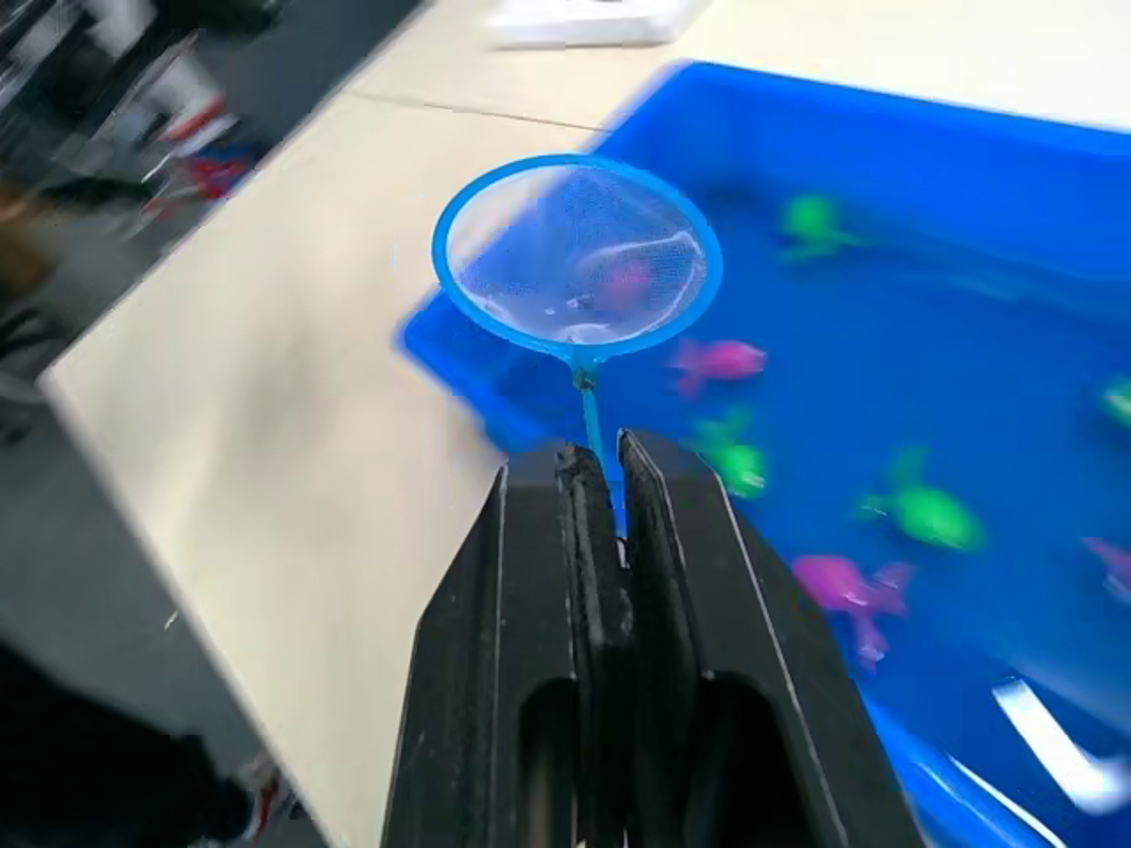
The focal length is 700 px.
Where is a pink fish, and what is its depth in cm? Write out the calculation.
Position in the image: (725, 361)
Opposite edges: (677, 368), (762, 370)
Span in pixels = sqrt((762 - 677)^2 + (370 - 368)^2) = 85 px
Physical span ≈ 3.7 cm
Depth = focal length * physical span / span in pixels = 700 * 3.7 / 85 = 30.5 cm
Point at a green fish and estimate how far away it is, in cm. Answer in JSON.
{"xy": [925, 511], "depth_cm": 22.7}
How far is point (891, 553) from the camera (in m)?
0.227
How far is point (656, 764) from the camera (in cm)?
6.4
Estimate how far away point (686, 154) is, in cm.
32.0
